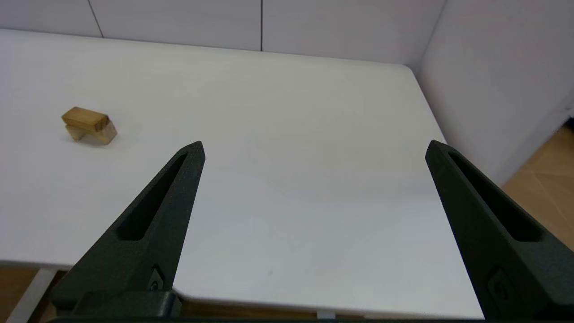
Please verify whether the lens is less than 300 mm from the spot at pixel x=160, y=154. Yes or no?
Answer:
no
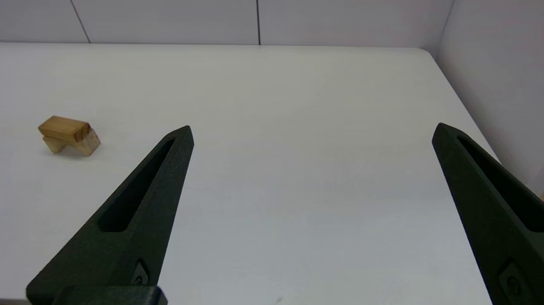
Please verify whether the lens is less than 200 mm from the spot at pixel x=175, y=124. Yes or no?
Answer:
no
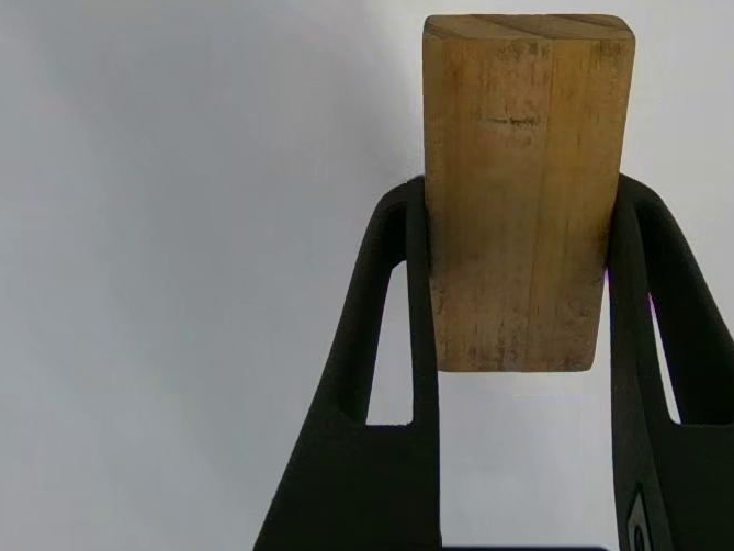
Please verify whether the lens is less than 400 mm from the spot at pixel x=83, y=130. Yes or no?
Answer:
yes
